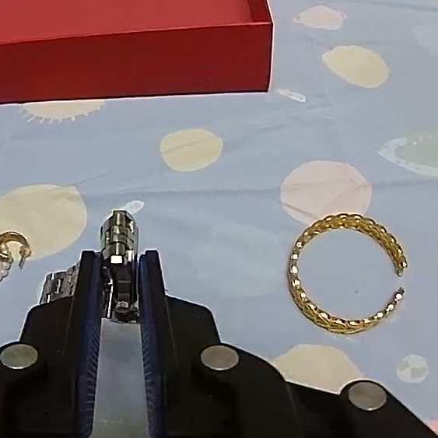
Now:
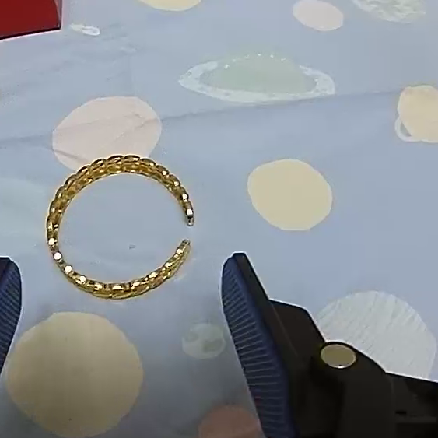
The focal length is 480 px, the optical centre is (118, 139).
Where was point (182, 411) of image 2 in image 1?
hidden
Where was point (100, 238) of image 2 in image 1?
[331, 283]
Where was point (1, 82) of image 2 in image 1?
[222, 135]
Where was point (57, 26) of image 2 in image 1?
[265, 88]
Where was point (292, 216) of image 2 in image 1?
out of view
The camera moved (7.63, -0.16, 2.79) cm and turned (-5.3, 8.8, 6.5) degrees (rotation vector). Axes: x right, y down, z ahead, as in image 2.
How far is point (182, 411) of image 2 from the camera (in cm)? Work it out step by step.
Same point in image 1: hidden, so can't triangulate
Estimated depth ≈ 13.6 cm
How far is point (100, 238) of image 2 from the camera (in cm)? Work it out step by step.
Same point in image 1: (331, 283)
Lens distortion: too large to triangulate
Estimated depth ≈ 18.1 cm
